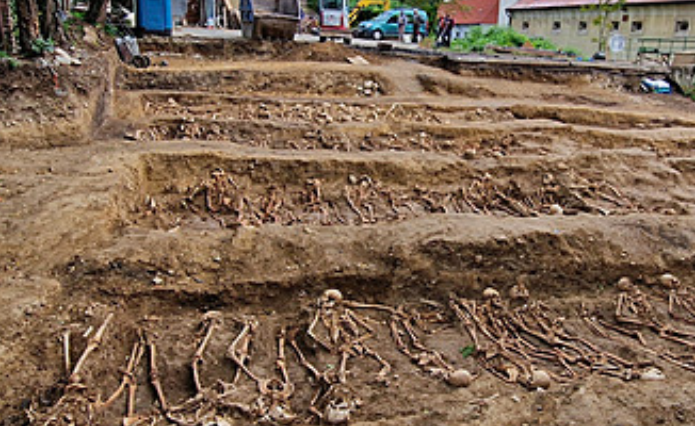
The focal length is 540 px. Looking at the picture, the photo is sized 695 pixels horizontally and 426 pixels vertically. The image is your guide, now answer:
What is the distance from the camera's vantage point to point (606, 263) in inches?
186

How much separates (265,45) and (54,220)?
8.37m

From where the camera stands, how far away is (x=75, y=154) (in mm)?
6320

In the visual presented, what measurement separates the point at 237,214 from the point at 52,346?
2415mm

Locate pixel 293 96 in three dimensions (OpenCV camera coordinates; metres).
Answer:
(-0.84, -1.99, 9.35)

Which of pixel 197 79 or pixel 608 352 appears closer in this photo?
pixel 608 352

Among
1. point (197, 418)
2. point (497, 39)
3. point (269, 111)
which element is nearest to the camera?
point (197, 418)

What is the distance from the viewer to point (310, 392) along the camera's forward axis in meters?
3.72

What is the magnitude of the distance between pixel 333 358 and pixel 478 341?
1.08 meters

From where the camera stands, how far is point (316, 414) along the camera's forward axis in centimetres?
339

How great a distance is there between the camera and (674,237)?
4.86 m

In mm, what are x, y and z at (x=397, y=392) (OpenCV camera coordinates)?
(359, 1144, 3657)

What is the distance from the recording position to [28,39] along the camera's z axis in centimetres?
855

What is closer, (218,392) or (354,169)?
(218,392)

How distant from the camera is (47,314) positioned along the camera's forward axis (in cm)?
400

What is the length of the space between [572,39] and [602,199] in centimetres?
1844

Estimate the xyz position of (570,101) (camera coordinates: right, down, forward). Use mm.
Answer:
(4574, -2287, 10346)

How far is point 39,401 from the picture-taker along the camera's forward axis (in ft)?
11.4

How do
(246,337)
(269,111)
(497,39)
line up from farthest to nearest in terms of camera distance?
1. (497,39)
2. (269,111)
3. (246,337)

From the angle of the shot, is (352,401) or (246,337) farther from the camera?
(246,337)

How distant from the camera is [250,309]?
15.0 feet

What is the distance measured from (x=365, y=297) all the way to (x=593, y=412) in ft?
6.74

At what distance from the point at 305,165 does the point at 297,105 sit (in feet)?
7.94
